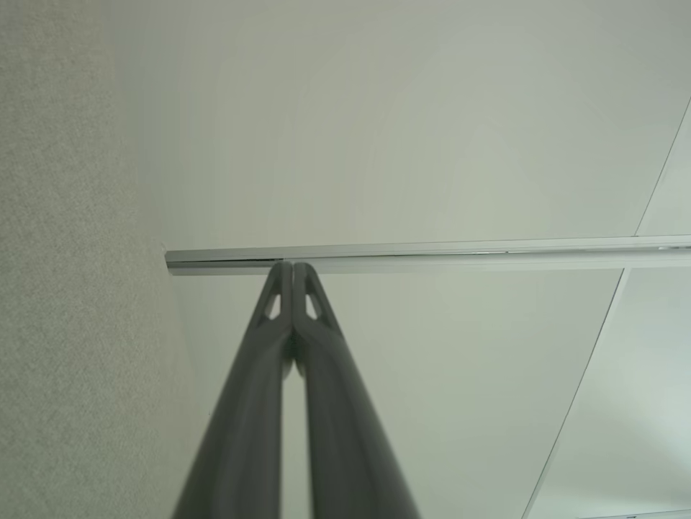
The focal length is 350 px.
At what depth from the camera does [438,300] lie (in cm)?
74.9

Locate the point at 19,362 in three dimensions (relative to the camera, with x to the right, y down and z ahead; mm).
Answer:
(-174, 56, 165)

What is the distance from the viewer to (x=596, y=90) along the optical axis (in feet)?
1.971

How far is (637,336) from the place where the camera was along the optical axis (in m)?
0.840

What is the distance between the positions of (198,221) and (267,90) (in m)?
0.269

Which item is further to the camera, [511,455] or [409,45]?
[511,455]

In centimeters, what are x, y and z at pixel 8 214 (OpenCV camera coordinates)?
(-17.8, -2.4, 16.1)

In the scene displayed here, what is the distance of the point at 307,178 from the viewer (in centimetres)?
62.3

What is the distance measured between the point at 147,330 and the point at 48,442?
14.1 centimetres

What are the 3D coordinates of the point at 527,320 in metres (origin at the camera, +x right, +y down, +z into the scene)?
(0.384, 0.128, 0.793)

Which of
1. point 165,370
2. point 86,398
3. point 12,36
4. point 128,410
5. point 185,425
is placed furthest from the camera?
point 185,425

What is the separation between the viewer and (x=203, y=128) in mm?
566

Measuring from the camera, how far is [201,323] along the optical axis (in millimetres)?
731

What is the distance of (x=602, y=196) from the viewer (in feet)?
2.239

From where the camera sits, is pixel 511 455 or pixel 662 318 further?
pixel 511 455

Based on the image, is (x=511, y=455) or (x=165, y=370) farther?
(x=511, y=455)

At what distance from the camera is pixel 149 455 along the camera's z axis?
1.004 feet

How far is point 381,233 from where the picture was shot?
26.67 inches

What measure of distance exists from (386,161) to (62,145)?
50.1 centimetres

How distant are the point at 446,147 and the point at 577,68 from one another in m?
0.232

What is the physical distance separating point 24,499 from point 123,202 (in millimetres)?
214

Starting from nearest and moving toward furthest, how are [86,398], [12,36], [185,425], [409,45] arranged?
[12,36] < [86,398] < [185,425] < [409,45]

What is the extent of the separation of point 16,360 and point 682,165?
0.953 meters
